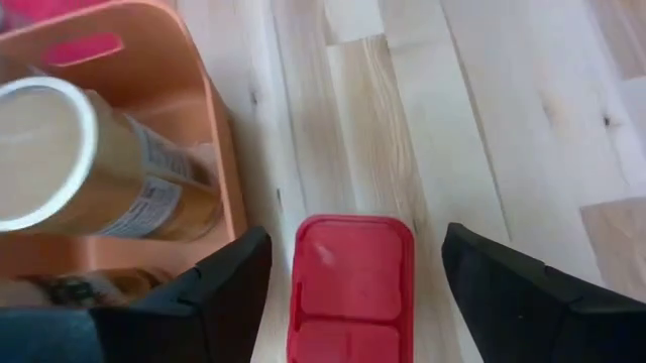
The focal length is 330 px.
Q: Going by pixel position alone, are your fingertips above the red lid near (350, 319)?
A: Yes.
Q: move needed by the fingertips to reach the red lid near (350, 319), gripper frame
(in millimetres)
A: I'd say 1 mm left, 31 mm down and 2 mm back.
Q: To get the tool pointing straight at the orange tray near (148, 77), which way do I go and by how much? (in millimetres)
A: I'd say 130 mm left and 49 mm up.
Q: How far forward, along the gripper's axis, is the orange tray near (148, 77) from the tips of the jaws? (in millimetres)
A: About 133 mm.
